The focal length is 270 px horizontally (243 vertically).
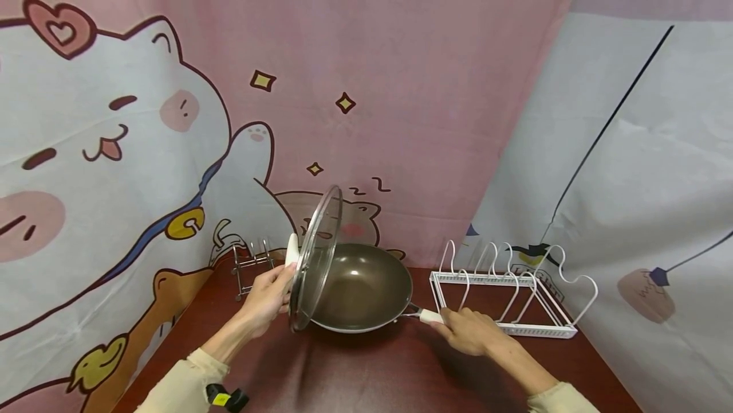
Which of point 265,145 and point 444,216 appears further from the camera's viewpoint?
point 444,216

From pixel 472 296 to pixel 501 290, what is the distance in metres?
0.09

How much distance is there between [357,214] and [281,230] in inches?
9.09

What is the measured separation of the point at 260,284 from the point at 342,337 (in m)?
0.27

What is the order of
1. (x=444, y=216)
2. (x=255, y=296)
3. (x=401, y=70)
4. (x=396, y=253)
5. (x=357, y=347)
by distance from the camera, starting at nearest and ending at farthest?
(x=255, y=296), (x=401, y=70), (x=357, y=347), (x=444, y=216), (x=396, y=253)

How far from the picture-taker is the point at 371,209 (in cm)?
73.7

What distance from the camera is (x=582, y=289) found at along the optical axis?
24.38 inches

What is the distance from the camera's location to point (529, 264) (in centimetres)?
82.8

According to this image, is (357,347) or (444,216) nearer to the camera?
(357,347)

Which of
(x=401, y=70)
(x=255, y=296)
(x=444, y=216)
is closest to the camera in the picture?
(x=255, y=296)

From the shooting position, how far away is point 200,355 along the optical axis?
38.6 centimetres

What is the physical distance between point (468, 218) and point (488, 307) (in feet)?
0.90

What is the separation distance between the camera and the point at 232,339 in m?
0.41

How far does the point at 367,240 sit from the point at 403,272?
0.15m

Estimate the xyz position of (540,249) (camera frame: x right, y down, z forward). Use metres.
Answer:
(0.535, 0.135, 0.791)

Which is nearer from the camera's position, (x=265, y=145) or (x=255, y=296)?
(x=255, y=296)

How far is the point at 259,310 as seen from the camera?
43.2 cm

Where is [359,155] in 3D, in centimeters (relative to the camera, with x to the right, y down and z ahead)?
(0.2, -13.7, 63.6)

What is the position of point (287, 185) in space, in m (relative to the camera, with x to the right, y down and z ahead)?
(-0.182, -0.063, 0.684)

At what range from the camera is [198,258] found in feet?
2.35

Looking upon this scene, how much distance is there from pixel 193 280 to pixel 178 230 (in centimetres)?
18.7

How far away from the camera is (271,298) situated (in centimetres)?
44.9

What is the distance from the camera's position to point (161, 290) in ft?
2.00
